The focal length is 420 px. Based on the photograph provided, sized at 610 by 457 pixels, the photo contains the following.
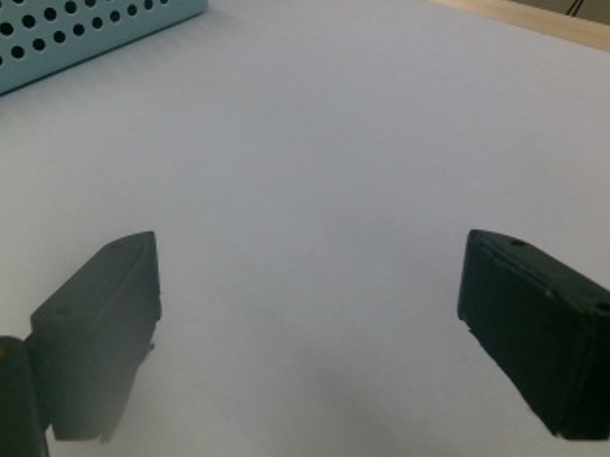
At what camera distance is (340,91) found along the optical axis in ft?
0.918

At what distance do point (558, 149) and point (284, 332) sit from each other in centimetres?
18.7

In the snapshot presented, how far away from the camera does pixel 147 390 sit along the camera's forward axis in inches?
5.83

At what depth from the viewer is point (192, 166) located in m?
0.230

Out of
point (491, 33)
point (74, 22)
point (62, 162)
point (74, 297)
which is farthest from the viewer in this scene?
point (491, 33)

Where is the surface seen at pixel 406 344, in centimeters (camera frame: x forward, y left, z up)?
(16.4, -3.8, -4.4)

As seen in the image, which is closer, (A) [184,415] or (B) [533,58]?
(A) [184,415]

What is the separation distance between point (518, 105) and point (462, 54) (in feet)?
0.218

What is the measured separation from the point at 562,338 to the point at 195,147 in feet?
0.687

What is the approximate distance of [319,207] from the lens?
0.690 ft

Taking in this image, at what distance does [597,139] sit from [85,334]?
0.917ft

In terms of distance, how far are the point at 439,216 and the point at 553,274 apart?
130mm

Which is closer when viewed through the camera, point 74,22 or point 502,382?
point 502,382

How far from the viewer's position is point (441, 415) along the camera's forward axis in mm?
146

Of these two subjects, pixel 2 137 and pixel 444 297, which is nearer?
pixel 444 297

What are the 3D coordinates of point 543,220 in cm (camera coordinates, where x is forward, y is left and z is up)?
(20.7, -11.2, 0.4)

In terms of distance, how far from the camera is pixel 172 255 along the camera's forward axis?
189 millimetres

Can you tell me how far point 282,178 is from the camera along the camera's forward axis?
224 millimetres

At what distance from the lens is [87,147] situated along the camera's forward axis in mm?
239

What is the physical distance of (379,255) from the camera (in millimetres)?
191

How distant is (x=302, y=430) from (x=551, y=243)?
0.456 ft

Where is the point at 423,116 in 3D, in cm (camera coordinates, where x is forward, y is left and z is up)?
(26.1, -7.2, 6.8)

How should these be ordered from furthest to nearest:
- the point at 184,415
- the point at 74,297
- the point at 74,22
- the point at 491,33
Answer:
the point at 491,33 > the point at 74,22 > the point at 184,415 > the point at 74,297
